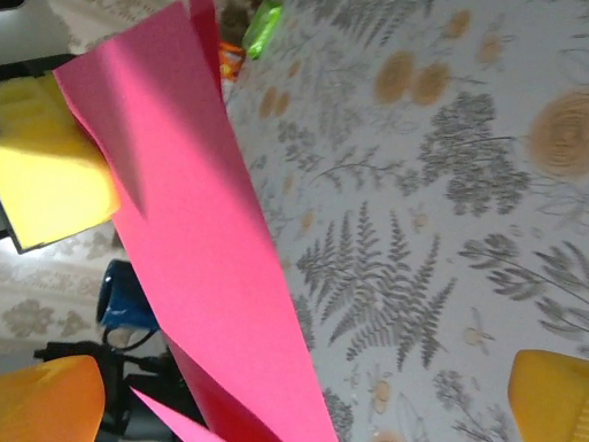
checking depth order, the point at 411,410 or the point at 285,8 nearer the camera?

The point at 411,410.

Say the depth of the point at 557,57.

Approx. 21.1 centimeters.

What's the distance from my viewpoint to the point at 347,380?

Approx. 28.5 centimeters.

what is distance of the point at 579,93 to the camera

Approx. 19.7 centimeters.

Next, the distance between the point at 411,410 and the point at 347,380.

Approx. 5.6 centimeters.

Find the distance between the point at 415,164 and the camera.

Approx. 27.8 centimeters.

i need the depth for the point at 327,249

Approx. 33.6 centimeters.

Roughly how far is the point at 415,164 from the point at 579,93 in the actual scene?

Approx. 10.0 centimeters.

